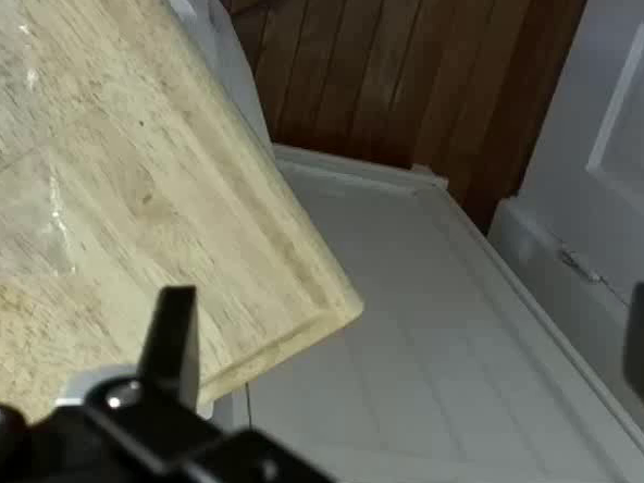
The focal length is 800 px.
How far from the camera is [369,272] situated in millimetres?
955

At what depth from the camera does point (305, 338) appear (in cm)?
40.2

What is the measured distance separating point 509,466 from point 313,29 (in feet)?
2.620

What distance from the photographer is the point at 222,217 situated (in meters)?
0.367

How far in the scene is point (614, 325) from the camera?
3.418ft

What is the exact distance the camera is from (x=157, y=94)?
33.9cm

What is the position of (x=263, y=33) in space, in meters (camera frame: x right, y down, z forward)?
(-0.092, -0.328, 1.244)

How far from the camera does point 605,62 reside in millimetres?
1210

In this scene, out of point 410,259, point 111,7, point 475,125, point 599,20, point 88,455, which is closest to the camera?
point 88,455

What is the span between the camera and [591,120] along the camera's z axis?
1.218 metres

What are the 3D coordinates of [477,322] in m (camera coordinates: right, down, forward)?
(0.171, 0.090, 0.904)

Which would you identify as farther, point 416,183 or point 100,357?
point 416,183

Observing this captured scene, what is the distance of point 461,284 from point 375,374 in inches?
11.47

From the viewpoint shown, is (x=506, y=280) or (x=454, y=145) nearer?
(x=506, y=280)

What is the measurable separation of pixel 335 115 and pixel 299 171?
0.420 feet

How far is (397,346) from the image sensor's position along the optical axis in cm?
79.8

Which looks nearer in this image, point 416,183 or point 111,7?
point 111,7

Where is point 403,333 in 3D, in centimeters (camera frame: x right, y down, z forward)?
(8.2, 9.4, 82.7)

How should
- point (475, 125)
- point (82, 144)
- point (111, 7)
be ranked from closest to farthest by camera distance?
1. point (111, 7)
2. point (82, 144)
3. point (475, 125)

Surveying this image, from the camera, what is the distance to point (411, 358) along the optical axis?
0.783m

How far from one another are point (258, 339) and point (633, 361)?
25.2 centimetres

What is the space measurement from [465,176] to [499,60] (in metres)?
0.205

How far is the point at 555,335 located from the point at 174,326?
848 mm
